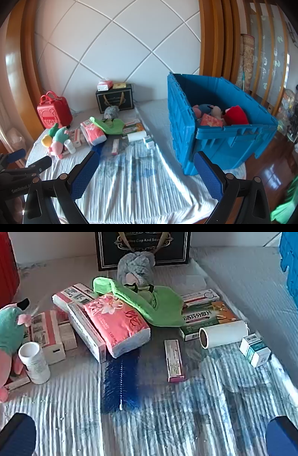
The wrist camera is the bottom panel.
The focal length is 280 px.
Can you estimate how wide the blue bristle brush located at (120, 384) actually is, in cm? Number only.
6.6
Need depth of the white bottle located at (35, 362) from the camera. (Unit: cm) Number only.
45.1
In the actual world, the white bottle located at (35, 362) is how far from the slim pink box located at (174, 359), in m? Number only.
0.248
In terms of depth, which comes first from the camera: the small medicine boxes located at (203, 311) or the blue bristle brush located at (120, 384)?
blue bristle brush
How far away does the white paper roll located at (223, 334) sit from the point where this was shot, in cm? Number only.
54.2
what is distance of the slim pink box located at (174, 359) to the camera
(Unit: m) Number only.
0.521
